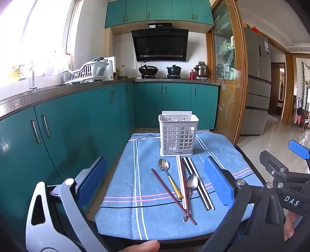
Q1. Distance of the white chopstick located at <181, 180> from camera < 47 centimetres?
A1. Yes

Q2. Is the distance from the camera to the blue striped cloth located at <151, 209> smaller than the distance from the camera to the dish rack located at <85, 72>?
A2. Yes

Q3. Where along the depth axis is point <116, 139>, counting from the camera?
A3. 112.7 centimetres

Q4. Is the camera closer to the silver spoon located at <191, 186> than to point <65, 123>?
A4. Yes

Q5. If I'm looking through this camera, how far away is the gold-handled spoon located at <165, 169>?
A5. 39.2 centimetres

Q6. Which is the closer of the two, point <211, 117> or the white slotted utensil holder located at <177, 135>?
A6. The white slotted utensil holder located at <177, 135>

